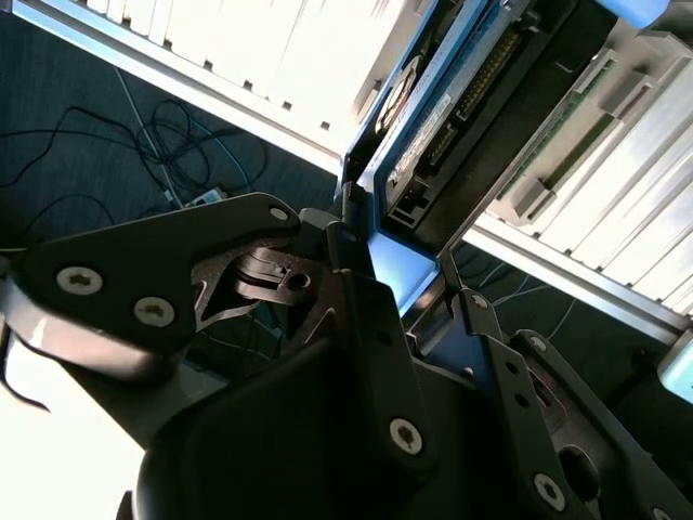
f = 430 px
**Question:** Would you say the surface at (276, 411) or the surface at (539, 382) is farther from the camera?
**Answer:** The surface at (539, 382)

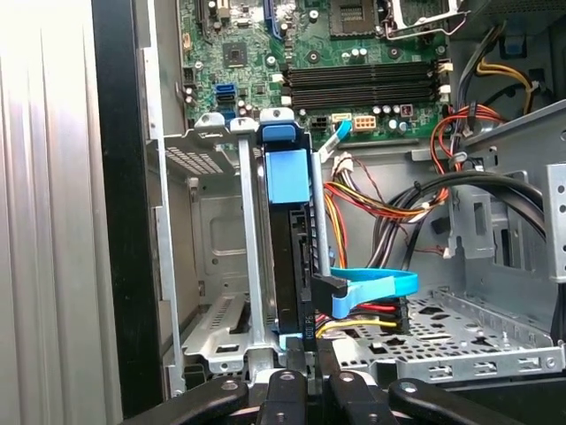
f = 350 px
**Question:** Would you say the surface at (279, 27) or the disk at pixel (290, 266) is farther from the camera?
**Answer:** The surface at (279, 27)

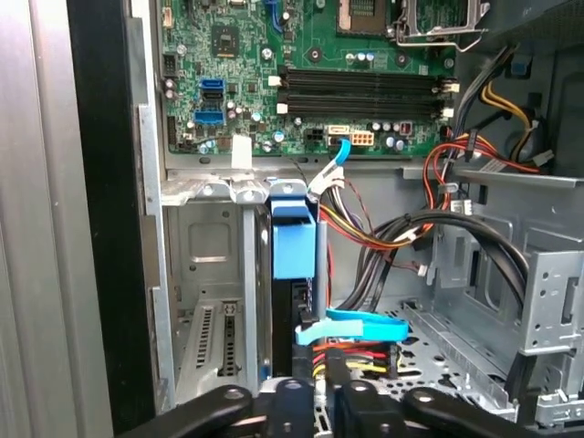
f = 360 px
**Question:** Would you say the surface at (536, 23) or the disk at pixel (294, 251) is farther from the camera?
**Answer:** The surface at (536, 23)

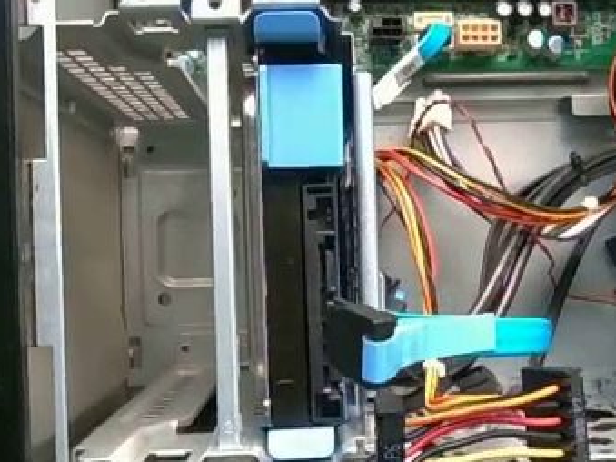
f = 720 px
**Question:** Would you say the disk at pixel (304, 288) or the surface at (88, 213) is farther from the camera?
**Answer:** The surface at (88, 213)

